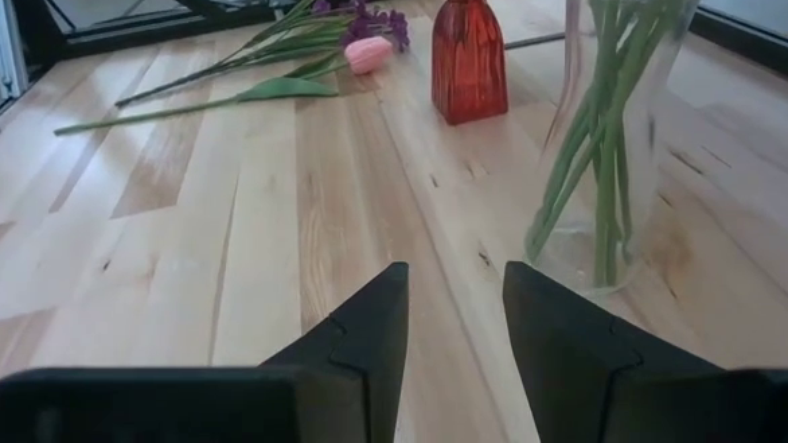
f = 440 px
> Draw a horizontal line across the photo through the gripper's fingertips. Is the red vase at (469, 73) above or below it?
above
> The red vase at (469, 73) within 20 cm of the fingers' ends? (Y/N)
N
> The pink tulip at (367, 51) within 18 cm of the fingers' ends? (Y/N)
N
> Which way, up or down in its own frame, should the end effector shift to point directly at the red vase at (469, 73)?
up
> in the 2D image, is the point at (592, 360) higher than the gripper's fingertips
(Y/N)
N
